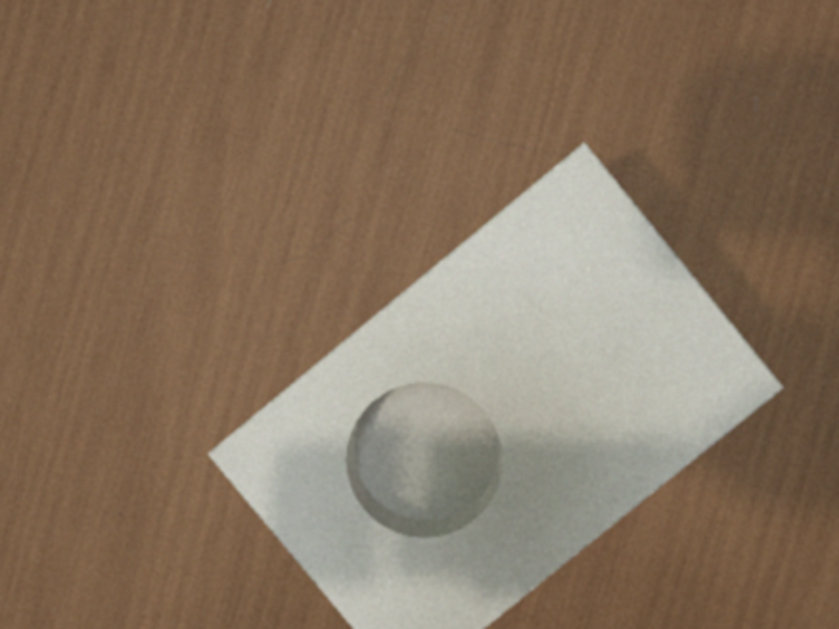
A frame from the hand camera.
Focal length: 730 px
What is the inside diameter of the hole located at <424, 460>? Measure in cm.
2.9
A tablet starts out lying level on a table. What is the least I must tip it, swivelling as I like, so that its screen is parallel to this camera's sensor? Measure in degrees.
3
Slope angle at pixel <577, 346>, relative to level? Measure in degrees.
0
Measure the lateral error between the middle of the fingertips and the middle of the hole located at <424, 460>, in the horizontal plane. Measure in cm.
1.6
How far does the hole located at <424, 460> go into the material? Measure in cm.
1.1
